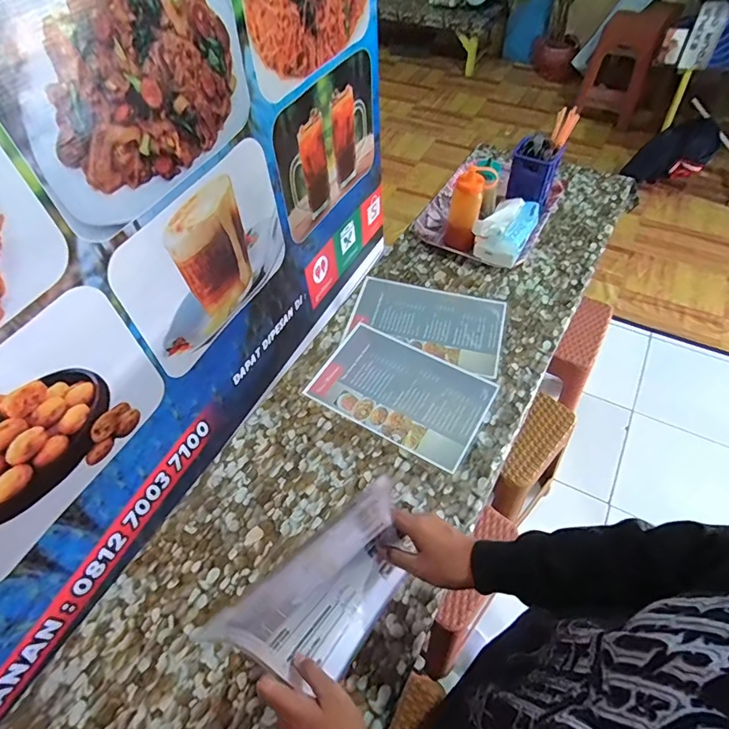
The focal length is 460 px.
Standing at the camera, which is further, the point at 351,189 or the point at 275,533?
the point at 351,189

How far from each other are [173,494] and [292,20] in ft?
4.394

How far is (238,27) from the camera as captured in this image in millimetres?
1007

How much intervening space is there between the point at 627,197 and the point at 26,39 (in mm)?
1361

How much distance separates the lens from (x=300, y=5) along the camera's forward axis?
1156 mm

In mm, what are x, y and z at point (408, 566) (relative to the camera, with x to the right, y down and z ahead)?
(54, 249, 570)

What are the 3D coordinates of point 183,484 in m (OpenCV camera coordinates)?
(-0.557, 0.370, 1.419)

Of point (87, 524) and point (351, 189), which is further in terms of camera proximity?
point (351, 189)

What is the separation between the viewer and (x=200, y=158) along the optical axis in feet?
3.384

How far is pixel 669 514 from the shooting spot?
5.912ft

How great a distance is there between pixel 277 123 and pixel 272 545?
1062 mm

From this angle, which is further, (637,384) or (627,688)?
(637,384)

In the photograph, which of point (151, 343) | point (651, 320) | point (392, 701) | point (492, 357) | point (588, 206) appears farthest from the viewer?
point (651, 320)

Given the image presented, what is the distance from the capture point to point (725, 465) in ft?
5.453

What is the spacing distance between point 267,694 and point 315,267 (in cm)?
141.4

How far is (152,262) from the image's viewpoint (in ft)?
3.324

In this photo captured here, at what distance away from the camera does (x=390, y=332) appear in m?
1.006

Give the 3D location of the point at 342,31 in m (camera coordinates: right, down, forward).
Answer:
(-0.065, -0.962, 1.332)

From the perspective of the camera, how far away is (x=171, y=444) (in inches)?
51.78

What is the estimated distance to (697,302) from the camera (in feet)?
6.821

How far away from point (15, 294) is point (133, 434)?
1.611 feet

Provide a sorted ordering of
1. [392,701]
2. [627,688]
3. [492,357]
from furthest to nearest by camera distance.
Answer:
[492,357] > [392,701] > [627,688]

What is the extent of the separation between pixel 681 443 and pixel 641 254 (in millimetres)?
1027
